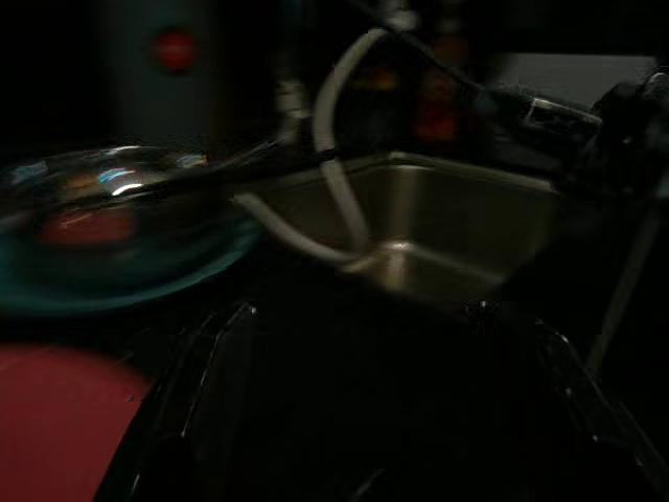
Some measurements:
From where the picture was taken, the spot at <29, 186> is about 292 mm away.
From where the picture was taken, the spot at <98, 159> is about 354 mm away.
From where the picture was taken, the spot at <324, 176> is about 691 mm away.
